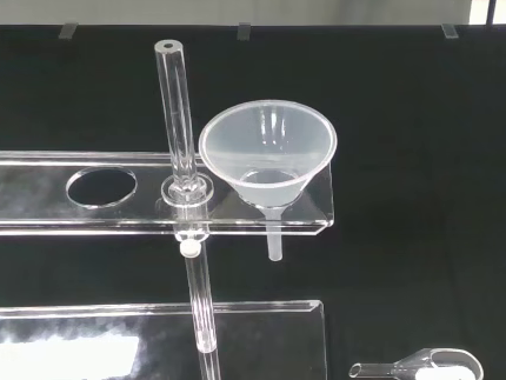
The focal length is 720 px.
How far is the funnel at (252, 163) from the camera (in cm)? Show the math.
Physical span ≈ 7.6 cm
Endpoints: (200, 137), (304, 190)
Apparent span = √((304 - 200)² + (190 - 137)²) = 117 px
Depth = focal length · physical span / apparent span = 720 · 7.6 / 117 = 46.8 cm
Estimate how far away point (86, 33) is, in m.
1.004
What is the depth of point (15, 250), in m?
0.684
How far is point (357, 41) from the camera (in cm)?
100.9
